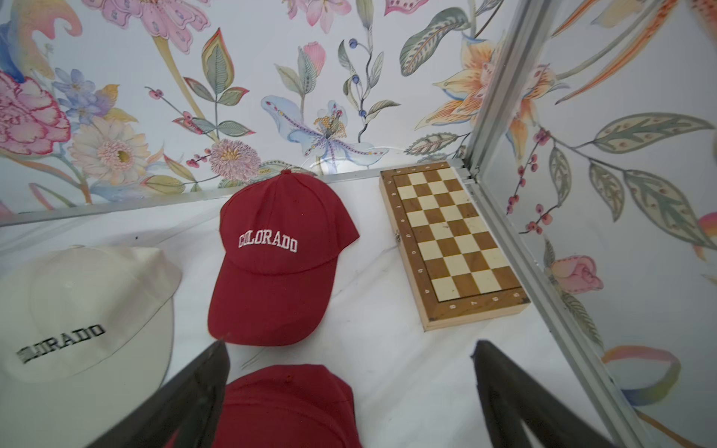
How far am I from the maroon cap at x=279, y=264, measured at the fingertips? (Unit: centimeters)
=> about 23.5 centimetres
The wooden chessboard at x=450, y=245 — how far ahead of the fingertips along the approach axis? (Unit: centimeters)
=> about 22.3 centimetres
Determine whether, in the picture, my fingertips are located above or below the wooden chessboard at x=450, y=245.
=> below
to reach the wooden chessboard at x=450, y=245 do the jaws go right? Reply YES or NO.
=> YES
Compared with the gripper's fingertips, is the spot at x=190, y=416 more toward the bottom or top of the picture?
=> bottom
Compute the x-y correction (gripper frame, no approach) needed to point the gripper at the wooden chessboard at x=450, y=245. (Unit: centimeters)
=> right: 13.2 centimetres; down: 9.6 centimetres
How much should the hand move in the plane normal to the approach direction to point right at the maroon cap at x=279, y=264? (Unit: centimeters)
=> left: 9.1 centimetres; down: 10.3 centimetres
